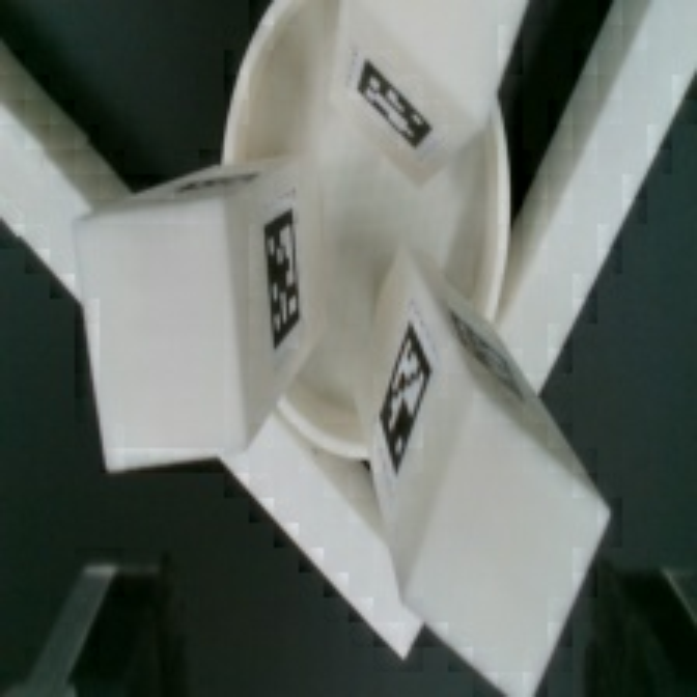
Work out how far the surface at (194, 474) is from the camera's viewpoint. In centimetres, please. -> Approx. 22.3 centimeters.
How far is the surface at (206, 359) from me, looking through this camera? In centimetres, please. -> Approx. 11.7 centimeters.
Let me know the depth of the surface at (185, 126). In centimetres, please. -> Approx. 19.7 centimeters.
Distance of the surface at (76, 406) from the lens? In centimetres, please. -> Approx. 22.0 centimeters.
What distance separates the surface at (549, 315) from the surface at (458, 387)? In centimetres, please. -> Approx. 7.7 centimeters.
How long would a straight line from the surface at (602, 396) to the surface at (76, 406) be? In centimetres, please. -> Approx. 23.1 centimeters.
